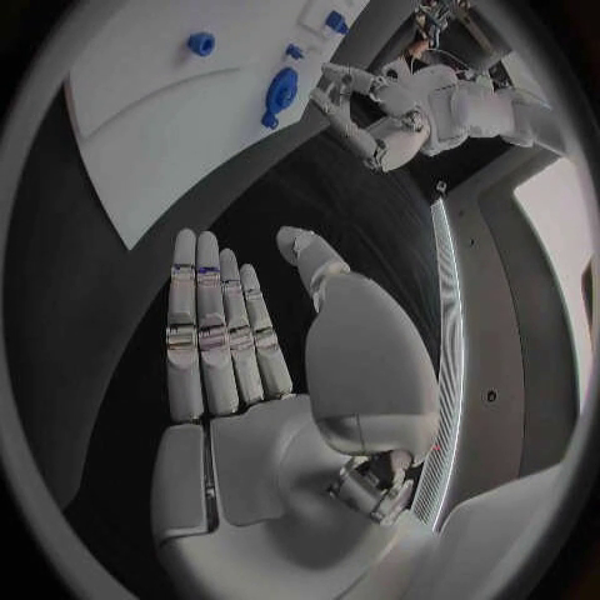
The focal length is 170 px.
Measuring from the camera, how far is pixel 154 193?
120 millimetres

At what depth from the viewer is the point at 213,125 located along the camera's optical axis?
0.135 metres

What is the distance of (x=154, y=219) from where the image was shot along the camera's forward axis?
5.46 inches

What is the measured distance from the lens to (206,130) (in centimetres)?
13.3

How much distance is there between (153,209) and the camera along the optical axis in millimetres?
129

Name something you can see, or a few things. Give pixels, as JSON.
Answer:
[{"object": "gear", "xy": [280, 94]}]

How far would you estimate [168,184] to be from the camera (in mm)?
133

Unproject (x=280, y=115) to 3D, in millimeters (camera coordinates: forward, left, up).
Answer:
(238, 26, 270)

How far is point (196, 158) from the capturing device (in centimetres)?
14.9

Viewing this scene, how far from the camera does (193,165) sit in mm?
151
